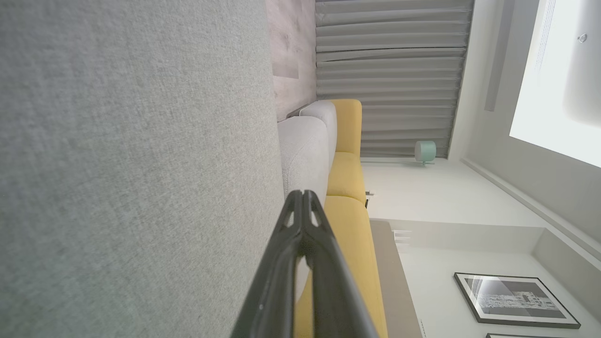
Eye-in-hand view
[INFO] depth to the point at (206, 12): 17 centimeters
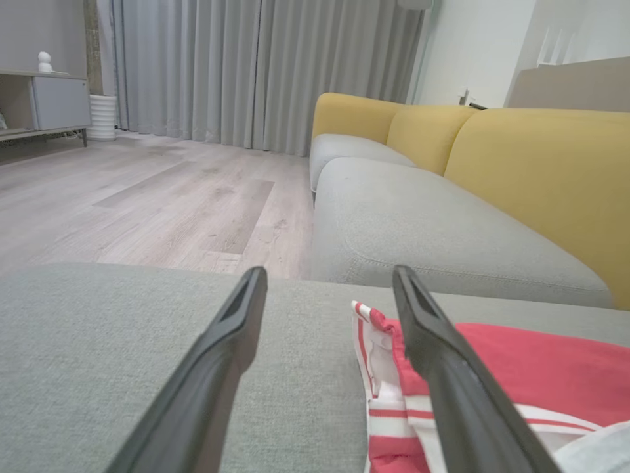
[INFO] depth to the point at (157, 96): 329 centimeters
